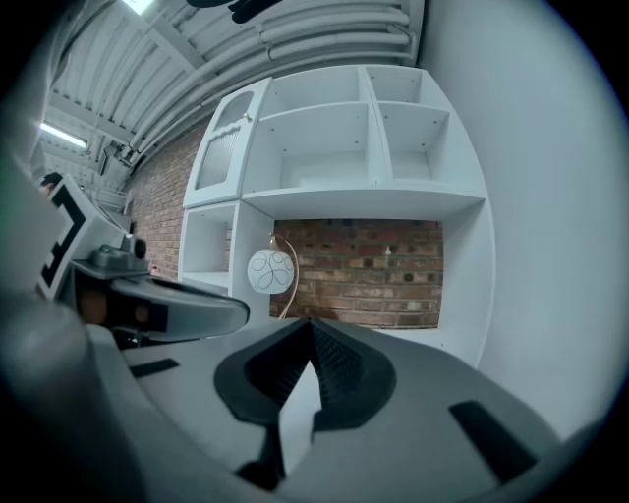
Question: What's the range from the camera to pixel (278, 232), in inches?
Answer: Looks like 27.3 inches.

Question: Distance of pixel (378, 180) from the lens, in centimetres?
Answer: 36.3 centimetres.

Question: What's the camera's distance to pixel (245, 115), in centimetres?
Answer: About 40.6 centimetres from the camera.

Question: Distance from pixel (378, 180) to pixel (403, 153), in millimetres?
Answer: Roughly 355 millimetres.

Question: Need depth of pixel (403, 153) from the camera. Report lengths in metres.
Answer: It's about 0.531 metres away.

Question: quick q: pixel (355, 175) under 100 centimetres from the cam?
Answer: yes

